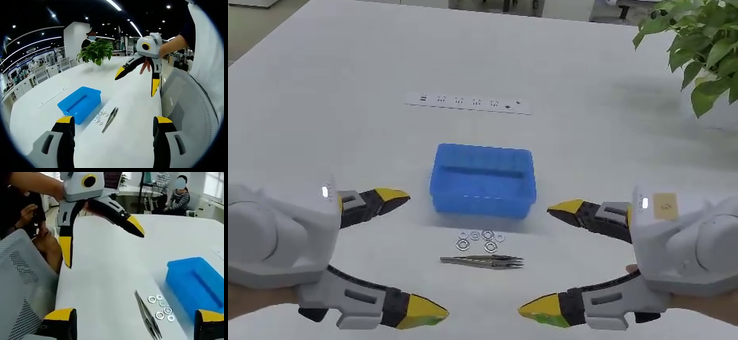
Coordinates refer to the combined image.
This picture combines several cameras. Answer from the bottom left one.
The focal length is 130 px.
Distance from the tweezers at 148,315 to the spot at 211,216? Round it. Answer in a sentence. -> Measured point to point, the spot at 211,216 and the tweezers at 148,315 are 127 inches apart.
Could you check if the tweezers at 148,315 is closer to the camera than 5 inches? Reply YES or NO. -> NO
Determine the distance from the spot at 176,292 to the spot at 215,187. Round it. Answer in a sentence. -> Between the spot at 176,292 and the spot at 215,187, the distance is 235 inches.
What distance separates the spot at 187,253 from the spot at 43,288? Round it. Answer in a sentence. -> The direct distance between the spot at 187,253 and the spot at 43,288 works out to 18 inches.
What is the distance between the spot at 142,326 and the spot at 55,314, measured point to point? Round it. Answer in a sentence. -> The straight-line distance between the spot at 142,326 and the spot at 55,314 is 6 inches.
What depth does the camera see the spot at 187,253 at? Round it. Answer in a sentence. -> The camera is separated from the spot at 187,253 by 16 inches.
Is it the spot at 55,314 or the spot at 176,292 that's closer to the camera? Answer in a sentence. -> Comparing the spot at 55,314 with the spot at 176,292, the nearer to the camera is the spot at 55,314.
